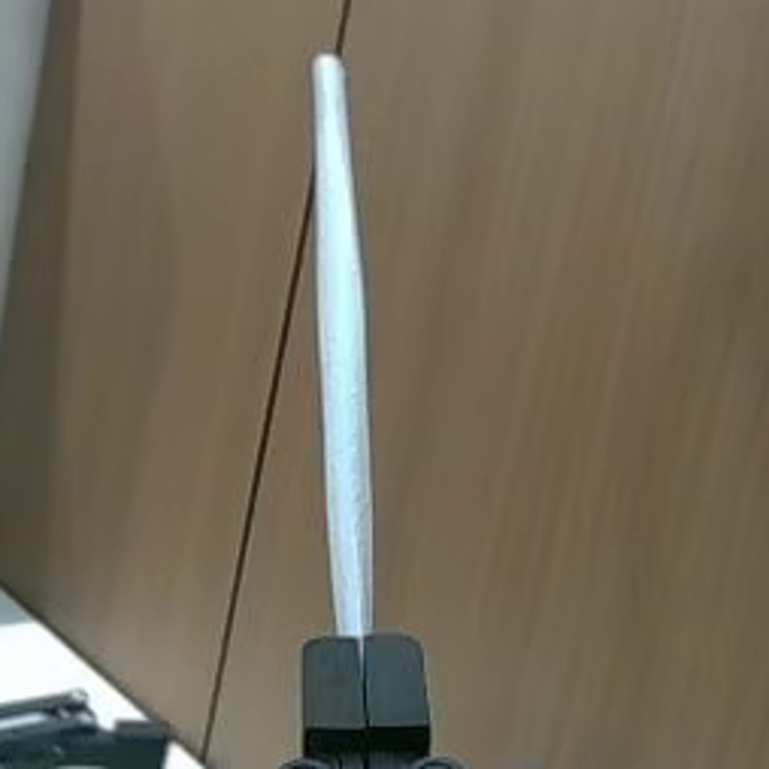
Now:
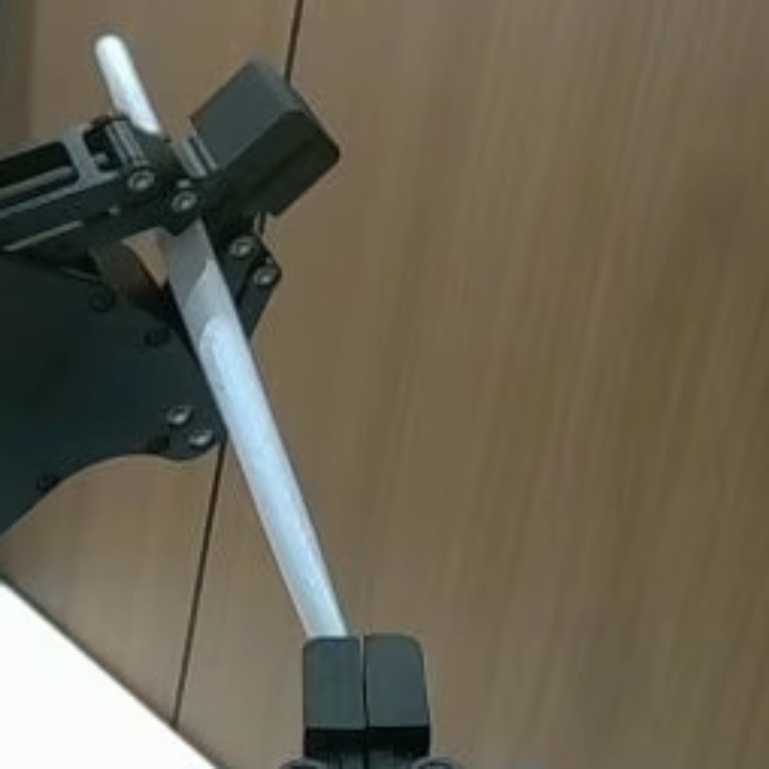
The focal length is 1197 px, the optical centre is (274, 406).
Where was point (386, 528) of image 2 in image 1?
[412, 572]
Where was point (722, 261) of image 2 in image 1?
[731, 326]
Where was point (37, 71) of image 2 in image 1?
[79, 129]
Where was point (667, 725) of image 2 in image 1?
[681, 762]
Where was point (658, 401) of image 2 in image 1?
[672, 455]
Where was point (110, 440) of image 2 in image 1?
moved
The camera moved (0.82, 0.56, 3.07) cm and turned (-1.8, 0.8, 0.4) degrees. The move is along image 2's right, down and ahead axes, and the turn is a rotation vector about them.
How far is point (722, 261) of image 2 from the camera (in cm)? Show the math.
Match in image 1: (731, 326)
Lens distortion: small
With the camera's turn undone = (731, 326) rotated by (1.8, -0.8, -0.4) degrees = (712, 286)
Parallax in y = 286 - 261 = 25 px
Pixels from centre = 286 - 406 = -120 px
Depth = (focal length × move down - pixels from centre × move ahead) / parallax = (1197 × 0.56 - (-120) × 3.07) / 25 = (670.32 - (-368.4)) / 25 = 1038.72 / 25 = 41.5 cm
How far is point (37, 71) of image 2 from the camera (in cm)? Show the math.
Match in image 1: (79, 129)
Lens distortion: small
With the camera's turn undone = (79, 129) rotated by (1.8, -0.8, -0.4) degrees = (58, 90)
Parallax in x = 58 - 37 = 21 px
Pixels from centre = 58 - 274 = -216 px
Depth = (focal length × move right - pixels from centre × move ahead) / parallax = (1197 × 0.82 - (-216) × 3.07) / 21 = (981.54 - (-663.12)) / 21 = 1644.66 / 21 = 78.3 cm
